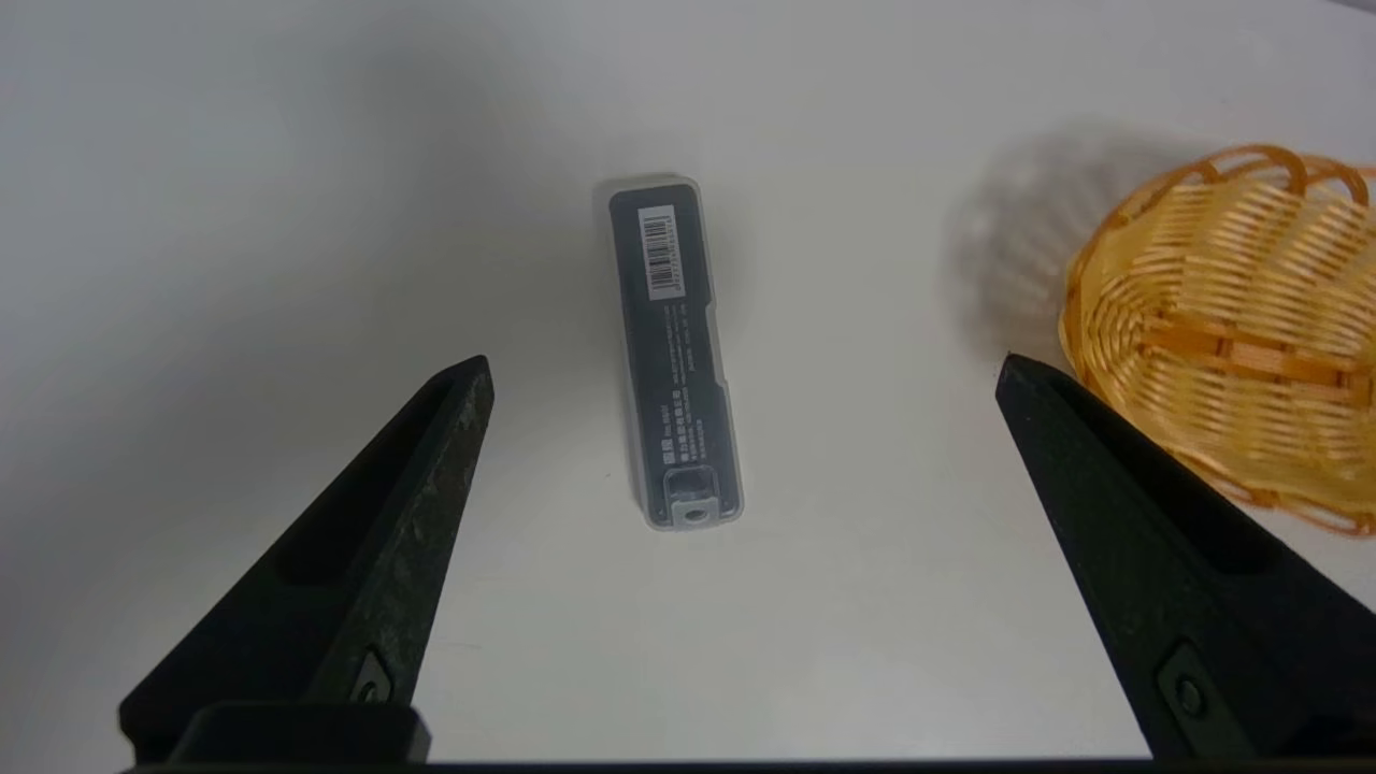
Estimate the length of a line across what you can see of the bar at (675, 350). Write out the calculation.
Physical span ~ 3.4 cm
Endpoints: (624, 358), (718, 345)
Span in the image = sqrt((718 - 624)**2 + (358 - 345)**2) = 95 px
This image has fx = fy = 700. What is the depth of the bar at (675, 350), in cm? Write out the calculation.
Depth = focal length * physical span / span in the image = 700 * 3.4 / 95 = 25.1 cm
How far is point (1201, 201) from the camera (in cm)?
23.3
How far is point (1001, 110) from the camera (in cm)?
27.9
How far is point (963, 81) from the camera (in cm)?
28.0
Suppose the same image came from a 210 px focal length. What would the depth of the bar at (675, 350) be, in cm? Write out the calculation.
Depth = focal length * physical span / span in the image = 210 * 3.4 / 95 = 7.5 cm
